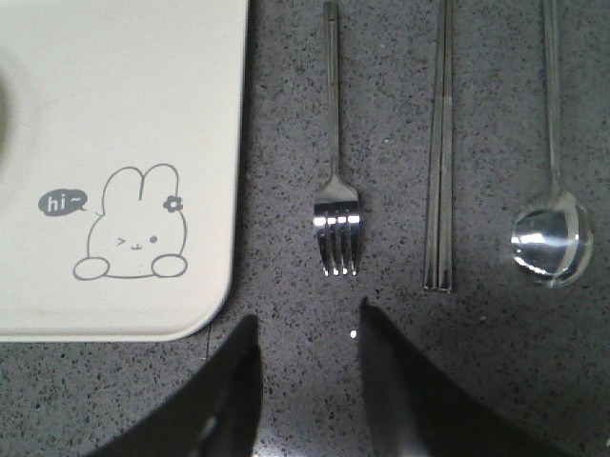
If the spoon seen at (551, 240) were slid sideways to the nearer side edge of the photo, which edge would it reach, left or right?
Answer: right
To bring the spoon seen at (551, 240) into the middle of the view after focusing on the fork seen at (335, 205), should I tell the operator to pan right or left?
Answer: right
